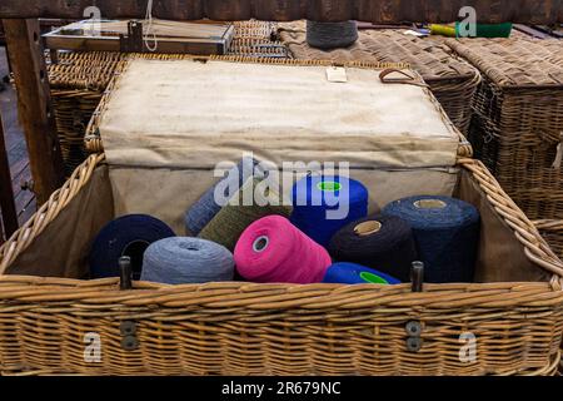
From where the picture was taken, the pink yarn cone at pixel column 279, row 253 is about 1.87 meters away.
Looking through the camera, the cream canvas cover at pixel column 272, row 127 is about 2.20 meters away.
Looking through the camera, the metal clasp on basket at pixel column 126, row 325 is about 1.66 meters away.
From the camera's viewpoint, the closer of point column 11, row 9 and the woven wicker basket lid at pixel column 384, row 52 is point column 11, row 9.
The distance between the lens and the navy blue yarn cone at pixel column 442, row 234 is 2.07 meters.
The distance from the camera to point column 219, row 171 comes out to 2.22 meters.
